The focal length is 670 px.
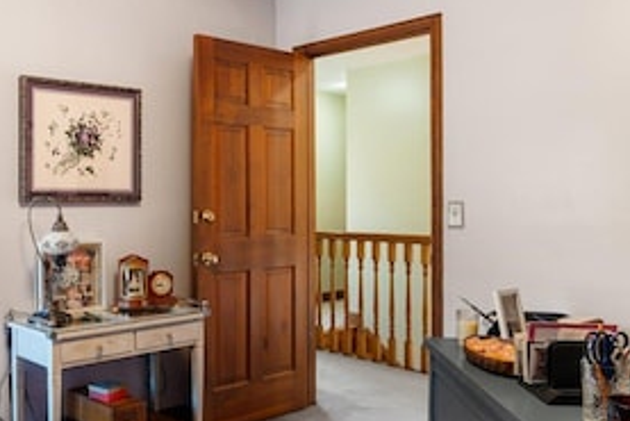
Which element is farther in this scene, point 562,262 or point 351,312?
point 351,312

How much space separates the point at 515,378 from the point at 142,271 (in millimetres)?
1882

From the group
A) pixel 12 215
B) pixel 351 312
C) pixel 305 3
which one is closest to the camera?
pixel 12 215

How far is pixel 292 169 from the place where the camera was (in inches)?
160

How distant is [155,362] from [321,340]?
8.39ft

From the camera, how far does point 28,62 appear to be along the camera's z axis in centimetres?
295

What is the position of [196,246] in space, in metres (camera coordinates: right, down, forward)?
(-0.65, 0.20, 3.54)

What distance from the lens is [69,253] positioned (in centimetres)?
288

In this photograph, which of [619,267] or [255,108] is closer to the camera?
[619,267]

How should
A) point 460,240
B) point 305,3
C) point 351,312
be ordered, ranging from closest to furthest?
point 460,240 < point 305,3 < point 351,312

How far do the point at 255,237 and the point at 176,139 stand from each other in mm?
716

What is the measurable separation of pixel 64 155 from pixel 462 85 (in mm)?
1976

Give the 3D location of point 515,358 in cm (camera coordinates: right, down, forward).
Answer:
(52, 40, 195)

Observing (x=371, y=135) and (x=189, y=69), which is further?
(x=371, y=135)

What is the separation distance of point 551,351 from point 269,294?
7.43ft

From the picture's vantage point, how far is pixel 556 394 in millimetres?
1739

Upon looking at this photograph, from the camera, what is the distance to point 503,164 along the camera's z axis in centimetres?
332

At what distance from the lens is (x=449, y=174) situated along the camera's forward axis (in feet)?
11.5

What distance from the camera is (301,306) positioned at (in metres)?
4.11

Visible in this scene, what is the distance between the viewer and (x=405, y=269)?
5143 mm

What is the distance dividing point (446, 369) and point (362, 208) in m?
4.63

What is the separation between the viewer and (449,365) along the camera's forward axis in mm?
2135

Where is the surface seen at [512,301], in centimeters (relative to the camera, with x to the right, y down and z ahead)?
(57, 27, 213)
